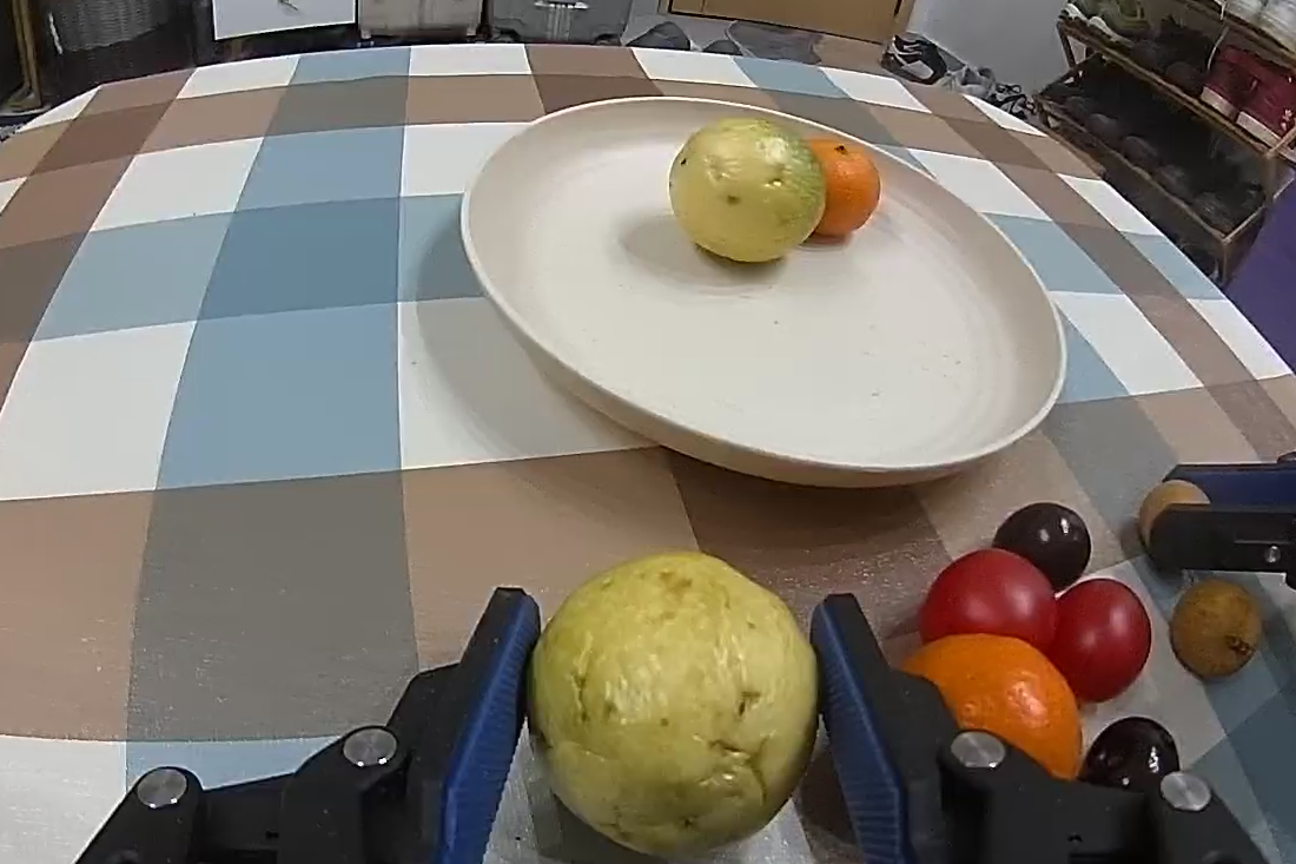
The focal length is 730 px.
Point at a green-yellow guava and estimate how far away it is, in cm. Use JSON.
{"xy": [745, 188], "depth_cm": 20.8}
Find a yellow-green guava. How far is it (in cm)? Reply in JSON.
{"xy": [674, 701], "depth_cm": 9.0}
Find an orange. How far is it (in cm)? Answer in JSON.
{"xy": [844, 188], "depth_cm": 24.6}
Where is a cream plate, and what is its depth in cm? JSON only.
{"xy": [812, 414], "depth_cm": 19.8}
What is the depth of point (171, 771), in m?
0.064
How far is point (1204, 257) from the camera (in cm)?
122.9
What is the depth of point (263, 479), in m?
0.153
